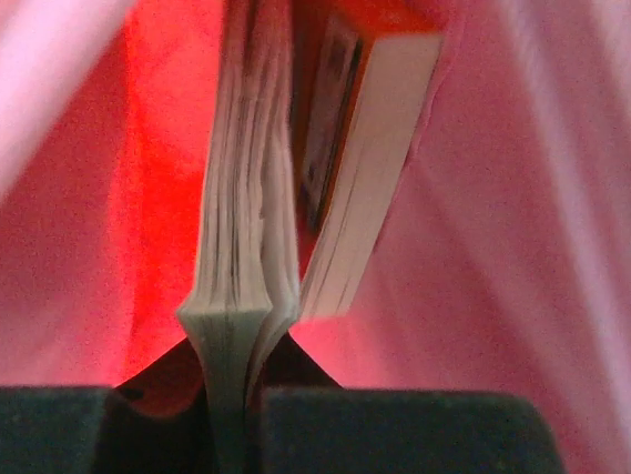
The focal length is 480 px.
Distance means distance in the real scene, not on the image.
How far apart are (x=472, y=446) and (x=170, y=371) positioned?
0.06 m

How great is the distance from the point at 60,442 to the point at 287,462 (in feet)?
0.05

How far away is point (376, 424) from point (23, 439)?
0.076ft

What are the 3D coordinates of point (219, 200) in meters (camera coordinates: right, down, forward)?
(-0.019, -0.007, 0.091)

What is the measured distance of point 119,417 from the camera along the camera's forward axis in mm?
35

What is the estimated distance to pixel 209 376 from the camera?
0.08 metres

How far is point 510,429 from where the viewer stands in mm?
33

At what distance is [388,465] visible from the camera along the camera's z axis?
0.03m

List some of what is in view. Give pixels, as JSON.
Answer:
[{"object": "orange book", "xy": [382, 102]}]

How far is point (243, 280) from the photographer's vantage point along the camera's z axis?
0.09m

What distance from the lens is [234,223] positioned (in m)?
0.09

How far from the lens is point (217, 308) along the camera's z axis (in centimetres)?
8.6

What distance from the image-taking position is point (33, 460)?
0.03 m

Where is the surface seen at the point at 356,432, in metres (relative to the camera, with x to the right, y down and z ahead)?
(0.003, 0.013, 0.032)
